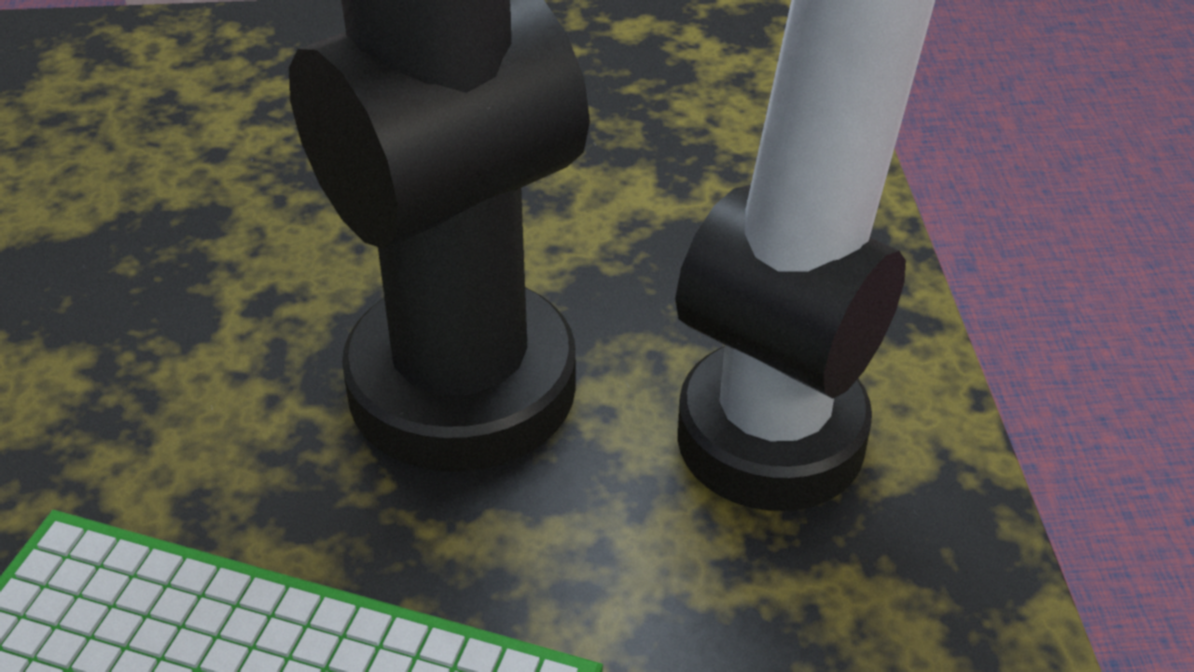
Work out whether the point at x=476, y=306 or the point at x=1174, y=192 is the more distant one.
The point at x=1174, y=192
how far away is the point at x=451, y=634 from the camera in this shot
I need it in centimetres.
Approx. 67.8 centimetres
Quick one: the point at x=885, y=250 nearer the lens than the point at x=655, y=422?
Yes
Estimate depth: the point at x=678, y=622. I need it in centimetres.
Approx. 70.4 centimetres
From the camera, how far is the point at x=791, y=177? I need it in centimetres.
Approx. 65.2 centimetres
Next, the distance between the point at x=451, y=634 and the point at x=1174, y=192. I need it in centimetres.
Approx. 159.4 centimetres
